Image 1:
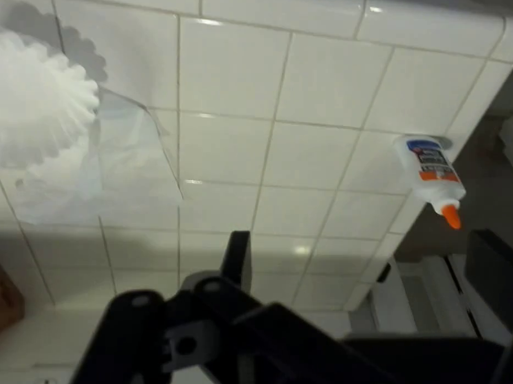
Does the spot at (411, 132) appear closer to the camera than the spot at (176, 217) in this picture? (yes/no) yes
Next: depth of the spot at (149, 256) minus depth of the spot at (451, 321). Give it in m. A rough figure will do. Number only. -1.56
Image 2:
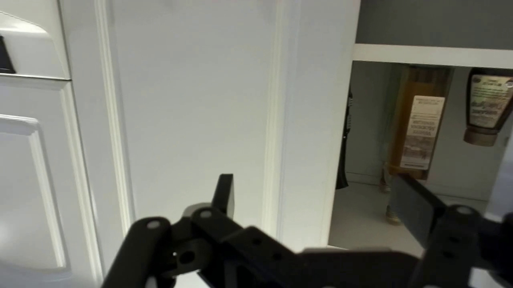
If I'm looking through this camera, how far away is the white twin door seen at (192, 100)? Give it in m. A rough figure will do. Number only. 0.37
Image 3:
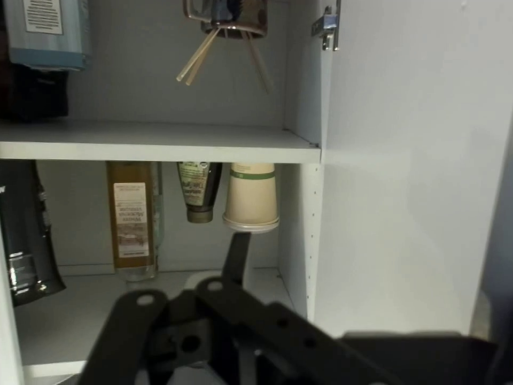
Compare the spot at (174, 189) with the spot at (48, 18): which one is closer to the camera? spot at (48, 18)
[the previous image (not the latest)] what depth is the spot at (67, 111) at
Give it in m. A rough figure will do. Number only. 0.42
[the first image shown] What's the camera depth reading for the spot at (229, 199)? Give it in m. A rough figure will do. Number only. 0.61
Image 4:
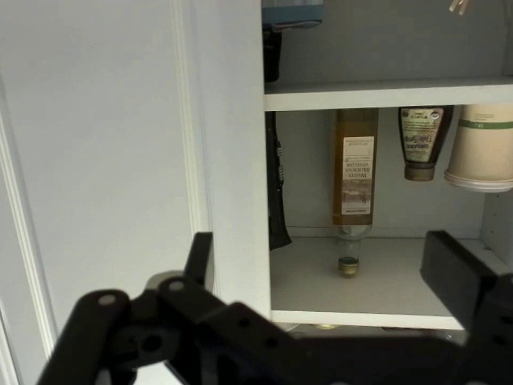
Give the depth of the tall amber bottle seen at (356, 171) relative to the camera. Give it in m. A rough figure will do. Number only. 0.54
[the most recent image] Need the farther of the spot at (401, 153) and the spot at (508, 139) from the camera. spot at (401, 153)
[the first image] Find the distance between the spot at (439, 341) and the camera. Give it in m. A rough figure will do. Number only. 0.09
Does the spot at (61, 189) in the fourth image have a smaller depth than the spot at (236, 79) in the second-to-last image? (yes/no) yes
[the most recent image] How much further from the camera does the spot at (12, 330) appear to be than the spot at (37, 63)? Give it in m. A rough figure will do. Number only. 0.11
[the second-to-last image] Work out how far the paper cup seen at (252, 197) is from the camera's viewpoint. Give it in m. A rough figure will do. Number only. 0.58
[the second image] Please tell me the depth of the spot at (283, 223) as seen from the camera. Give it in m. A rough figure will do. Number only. 0.39
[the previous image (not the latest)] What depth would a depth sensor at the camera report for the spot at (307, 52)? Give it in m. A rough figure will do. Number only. 0.56
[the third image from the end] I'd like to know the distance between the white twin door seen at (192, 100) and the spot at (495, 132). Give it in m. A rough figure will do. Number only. 0.43
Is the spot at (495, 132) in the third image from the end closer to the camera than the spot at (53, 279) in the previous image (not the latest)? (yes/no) yes
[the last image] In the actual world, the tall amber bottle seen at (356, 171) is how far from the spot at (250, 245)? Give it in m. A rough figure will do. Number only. 0.19
